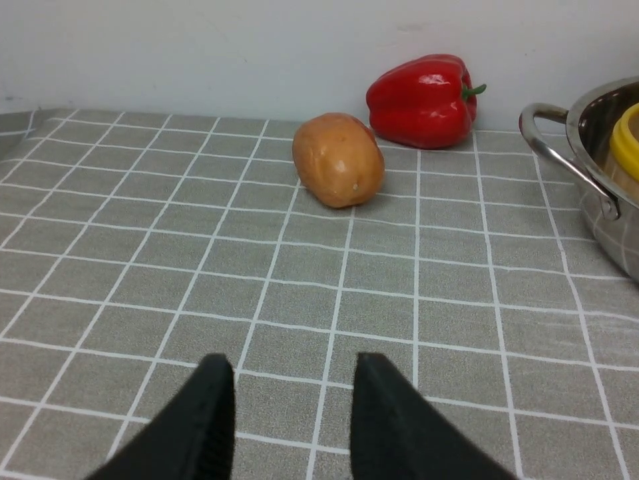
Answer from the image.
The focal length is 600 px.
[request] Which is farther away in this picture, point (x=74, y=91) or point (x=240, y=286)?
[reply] point (x=74, y=91)
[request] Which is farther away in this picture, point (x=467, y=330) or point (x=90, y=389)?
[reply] point (x=467, y=330)
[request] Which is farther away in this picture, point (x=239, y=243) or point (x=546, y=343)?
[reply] point (x=239, y=243)
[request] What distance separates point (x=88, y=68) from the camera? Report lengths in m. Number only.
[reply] 0.519
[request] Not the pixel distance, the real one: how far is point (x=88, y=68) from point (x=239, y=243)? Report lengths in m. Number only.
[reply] 0.250
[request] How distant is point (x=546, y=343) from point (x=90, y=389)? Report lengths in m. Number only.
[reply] 0.237
